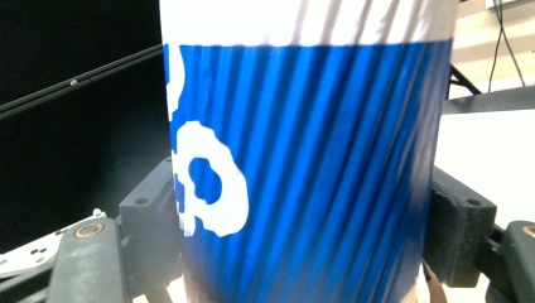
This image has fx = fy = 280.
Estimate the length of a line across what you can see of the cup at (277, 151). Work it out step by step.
Real size ≈ 5.7 cm
Edge pixels: (172, 151), (434, 151)
Size in pixels = 434 - 172 = 262 px
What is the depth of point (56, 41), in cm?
101.0
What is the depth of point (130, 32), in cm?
117.4
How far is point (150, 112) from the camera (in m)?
1.236
